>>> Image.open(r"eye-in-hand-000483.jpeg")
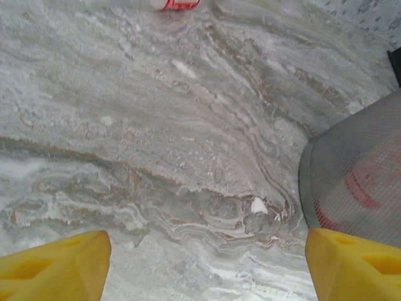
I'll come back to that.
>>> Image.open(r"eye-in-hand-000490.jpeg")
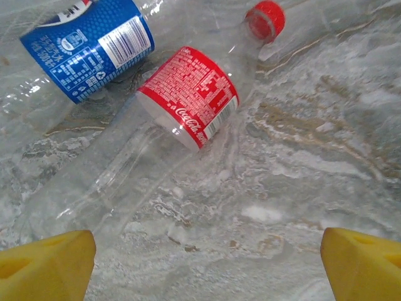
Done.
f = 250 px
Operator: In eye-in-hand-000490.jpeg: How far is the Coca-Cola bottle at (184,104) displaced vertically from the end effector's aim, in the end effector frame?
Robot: Just 32 mm up.
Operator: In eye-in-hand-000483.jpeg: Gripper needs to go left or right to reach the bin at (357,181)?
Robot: Hmm, right.
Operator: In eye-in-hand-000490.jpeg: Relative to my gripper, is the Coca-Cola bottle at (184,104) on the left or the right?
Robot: Left, as far as I can tell.
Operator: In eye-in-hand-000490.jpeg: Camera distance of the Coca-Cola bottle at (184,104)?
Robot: Estimated at 154 mm.
